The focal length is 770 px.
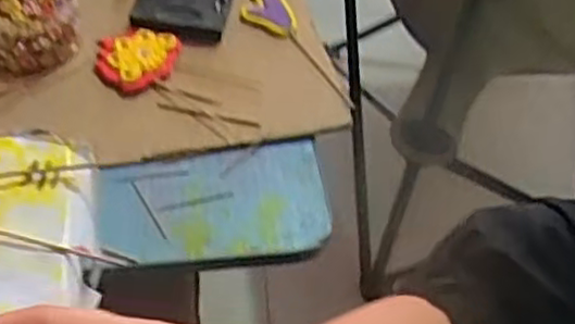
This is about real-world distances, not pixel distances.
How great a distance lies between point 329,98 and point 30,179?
0.334m

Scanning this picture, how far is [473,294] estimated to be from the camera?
32.9cm

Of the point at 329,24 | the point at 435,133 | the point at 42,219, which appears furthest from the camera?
the point at 329,24

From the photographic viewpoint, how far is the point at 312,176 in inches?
26.17

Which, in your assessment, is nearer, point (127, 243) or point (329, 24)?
point (127, 243)

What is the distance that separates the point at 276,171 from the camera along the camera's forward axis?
663mm

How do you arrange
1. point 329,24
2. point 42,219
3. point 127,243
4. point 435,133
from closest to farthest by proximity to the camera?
point 42,219 → point 127,243 → point 435,133 → point 329,24

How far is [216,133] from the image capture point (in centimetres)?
67.2

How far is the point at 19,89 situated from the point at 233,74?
19.2cm

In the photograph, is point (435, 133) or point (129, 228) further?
point (435, 133)

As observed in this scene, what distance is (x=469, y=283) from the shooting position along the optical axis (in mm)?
333

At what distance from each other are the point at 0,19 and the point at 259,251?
31.1 cm

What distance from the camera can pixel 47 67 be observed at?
2.287 ft

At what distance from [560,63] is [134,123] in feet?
1.555

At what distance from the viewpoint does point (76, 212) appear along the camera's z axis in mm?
446

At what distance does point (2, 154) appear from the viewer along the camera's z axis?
448 millimetres

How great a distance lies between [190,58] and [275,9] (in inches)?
4.23

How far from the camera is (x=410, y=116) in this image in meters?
0.807

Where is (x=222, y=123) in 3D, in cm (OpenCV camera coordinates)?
(-5.8, -3.4, 67.7)

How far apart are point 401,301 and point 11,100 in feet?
1.495

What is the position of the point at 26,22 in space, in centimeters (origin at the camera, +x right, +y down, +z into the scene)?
(-23.2, -12.4, 67.9)

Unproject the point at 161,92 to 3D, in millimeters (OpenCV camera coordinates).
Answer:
(-114, -63, 694)
